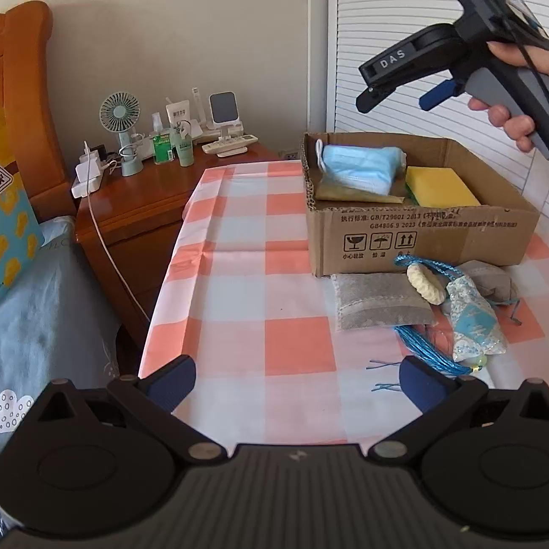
Drag the grey cloth pouch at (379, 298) horizontally toward the nearest side edge of the frame. Which of its sides is at the front, left or right? -> right
If the robot turned its wrist camera as little as possible so that the grey cloth pouch just slipped out of view, would it turn left or right? -> left
Right or left: which direction should I push the sponge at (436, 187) to close its gap with the photo's centre line? -> left
Would taping a card over the right half of the image leave the sponge mostly uncovered? -> no
